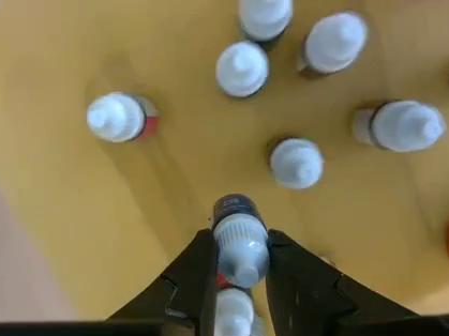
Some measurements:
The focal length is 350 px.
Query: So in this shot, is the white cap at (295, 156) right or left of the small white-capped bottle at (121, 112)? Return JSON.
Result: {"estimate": "right"}
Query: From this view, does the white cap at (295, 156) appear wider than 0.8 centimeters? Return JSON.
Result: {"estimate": true}
